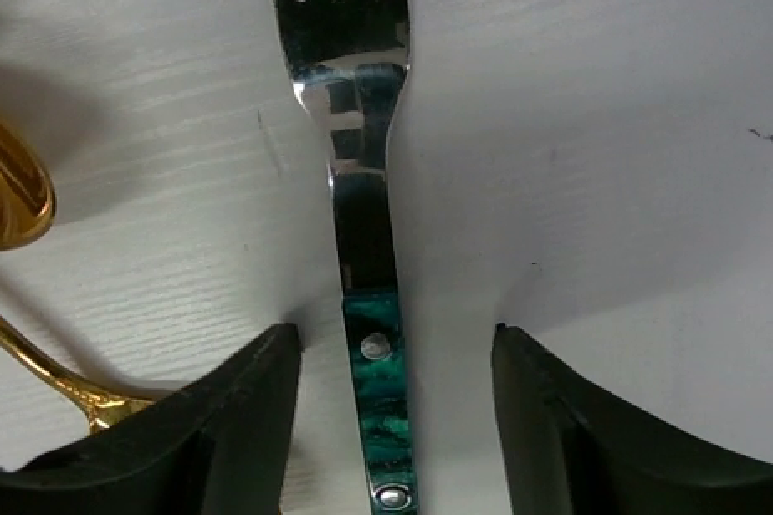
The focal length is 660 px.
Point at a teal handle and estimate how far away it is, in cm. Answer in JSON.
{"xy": [373, 335], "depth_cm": 13.8}
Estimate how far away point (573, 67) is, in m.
0.124
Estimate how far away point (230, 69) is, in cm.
12.2
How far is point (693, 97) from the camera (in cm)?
12.7
